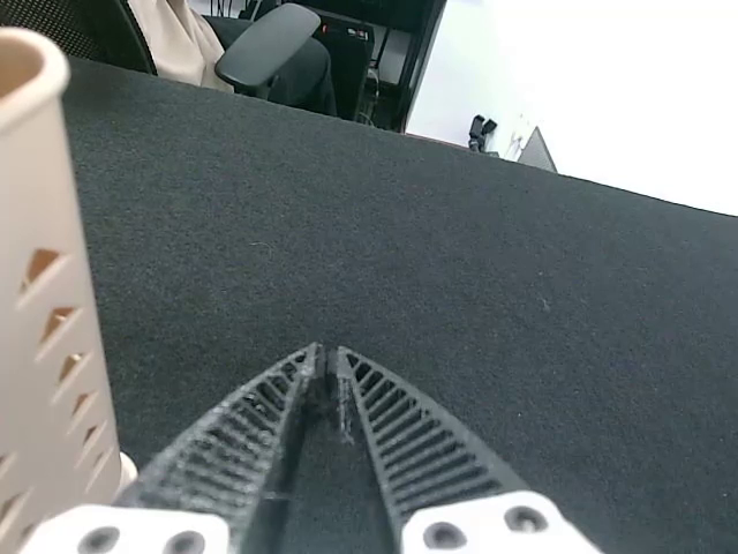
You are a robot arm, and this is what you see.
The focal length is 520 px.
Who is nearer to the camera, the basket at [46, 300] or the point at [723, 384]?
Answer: basket at [46, 300]
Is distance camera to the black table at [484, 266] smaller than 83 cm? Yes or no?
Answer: Yes.
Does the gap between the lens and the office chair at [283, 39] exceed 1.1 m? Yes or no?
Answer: No.
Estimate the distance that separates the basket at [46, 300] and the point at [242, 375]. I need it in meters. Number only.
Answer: 0.161
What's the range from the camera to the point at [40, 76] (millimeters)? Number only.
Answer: 89
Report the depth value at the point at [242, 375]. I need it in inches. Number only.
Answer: 10.3
